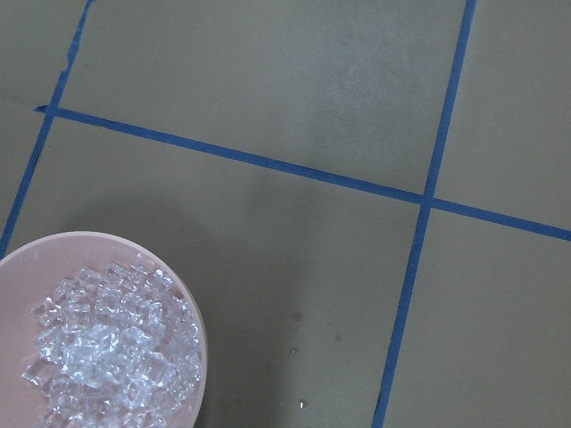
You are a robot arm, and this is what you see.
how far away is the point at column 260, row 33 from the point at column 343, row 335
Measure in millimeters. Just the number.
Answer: 324
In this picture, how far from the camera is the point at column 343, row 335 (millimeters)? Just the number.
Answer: 391
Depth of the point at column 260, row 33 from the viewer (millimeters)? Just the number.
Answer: 442
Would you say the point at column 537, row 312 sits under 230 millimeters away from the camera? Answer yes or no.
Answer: No.
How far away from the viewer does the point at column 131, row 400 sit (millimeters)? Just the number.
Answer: 353
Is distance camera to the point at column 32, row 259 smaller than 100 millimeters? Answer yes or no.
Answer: No.
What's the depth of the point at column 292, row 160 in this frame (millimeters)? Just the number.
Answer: 419
